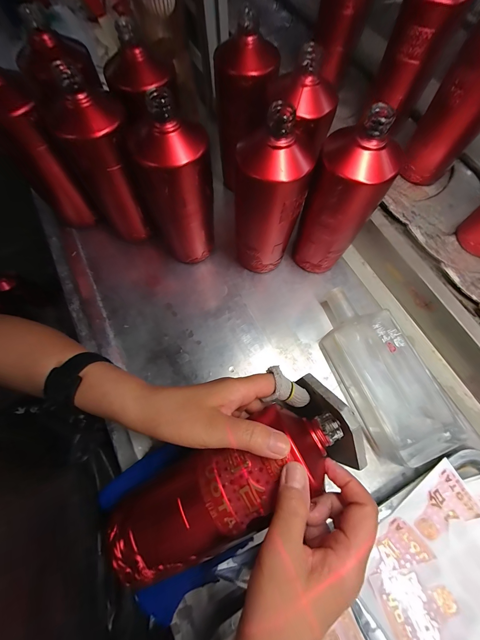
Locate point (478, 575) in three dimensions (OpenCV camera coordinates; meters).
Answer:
(0.256, 0.274, 0.279)

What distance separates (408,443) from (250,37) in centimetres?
50.1

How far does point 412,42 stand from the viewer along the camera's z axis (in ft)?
1.172

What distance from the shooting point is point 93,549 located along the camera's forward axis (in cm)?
23.3

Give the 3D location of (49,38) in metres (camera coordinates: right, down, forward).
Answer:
(-0.196, -0.290, 0.267)

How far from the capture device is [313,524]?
0.207 m

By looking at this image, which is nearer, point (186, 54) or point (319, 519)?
point (319, 519)

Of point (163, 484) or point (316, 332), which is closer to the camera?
point (163, 484)

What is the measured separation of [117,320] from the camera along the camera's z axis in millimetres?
380

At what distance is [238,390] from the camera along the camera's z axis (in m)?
0.227

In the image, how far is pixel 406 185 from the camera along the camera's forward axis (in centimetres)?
44.0

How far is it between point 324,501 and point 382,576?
166 millimetres

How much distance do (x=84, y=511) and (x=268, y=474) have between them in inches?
7.09

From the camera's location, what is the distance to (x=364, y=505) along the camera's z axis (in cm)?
19.1

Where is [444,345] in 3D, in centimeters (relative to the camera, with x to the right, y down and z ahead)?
(29.9, 3.7, 38.0)

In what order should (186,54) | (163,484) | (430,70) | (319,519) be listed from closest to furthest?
1. (319,519)
2. (163,484)
3. (430,70)
4. (186,54)

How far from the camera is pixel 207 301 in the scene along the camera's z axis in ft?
1.294

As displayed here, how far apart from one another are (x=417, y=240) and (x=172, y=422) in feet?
1.412

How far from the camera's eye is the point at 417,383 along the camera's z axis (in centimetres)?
31.4

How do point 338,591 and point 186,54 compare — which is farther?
point 186,54

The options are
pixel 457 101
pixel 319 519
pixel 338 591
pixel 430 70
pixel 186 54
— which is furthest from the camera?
pixel 186 54

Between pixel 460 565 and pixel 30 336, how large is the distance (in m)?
0.521

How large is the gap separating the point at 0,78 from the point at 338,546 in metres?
0.494
